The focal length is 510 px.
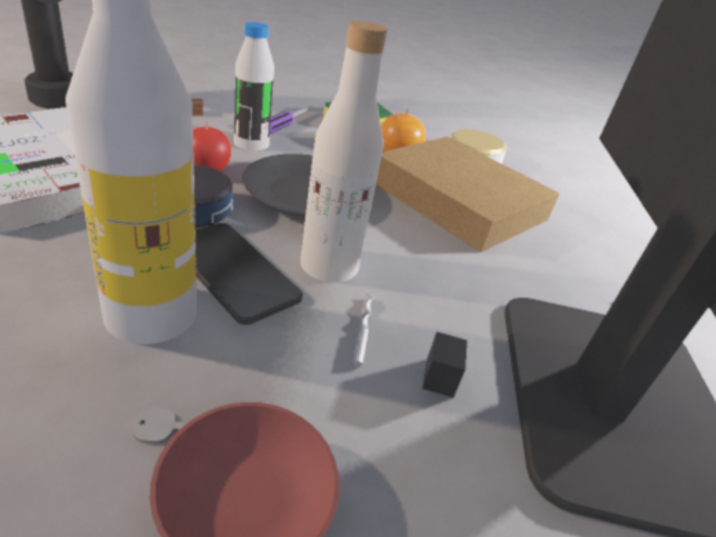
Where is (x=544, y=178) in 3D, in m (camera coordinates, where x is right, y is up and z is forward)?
(0.282, 0.137, 0.792)

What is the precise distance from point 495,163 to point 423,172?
4.78 inches

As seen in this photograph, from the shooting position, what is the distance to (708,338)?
1.755 feet

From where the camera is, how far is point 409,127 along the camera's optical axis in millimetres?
722

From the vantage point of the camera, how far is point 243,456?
338mm

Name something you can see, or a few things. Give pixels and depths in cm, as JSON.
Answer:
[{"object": "book", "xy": [19, 167], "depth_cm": 52.2}, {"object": "phone", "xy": [241, 276], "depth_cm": 47.8}, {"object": "monitor", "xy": [679, 276], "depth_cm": 33.7}, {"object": "bottle", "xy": [254, 90], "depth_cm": 66.2}]

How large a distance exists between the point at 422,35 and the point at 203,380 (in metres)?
1.38

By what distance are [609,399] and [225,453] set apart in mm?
284

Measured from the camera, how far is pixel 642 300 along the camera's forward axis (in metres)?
0.37

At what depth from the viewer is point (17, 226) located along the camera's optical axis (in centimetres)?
48.9

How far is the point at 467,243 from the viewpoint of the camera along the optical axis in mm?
603

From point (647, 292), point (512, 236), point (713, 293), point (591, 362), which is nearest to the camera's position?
point (713, 293)

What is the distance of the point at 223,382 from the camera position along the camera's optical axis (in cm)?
38.8

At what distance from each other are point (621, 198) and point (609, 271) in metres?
0.22

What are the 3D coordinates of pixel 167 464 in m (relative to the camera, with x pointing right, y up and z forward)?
(-0.115, -0.118, 0.307)

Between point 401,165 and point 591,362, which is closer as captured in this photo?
point 591,362

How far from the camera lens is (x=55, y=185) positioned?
506 mm

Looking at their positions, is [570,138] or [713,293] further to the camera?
[570,138]
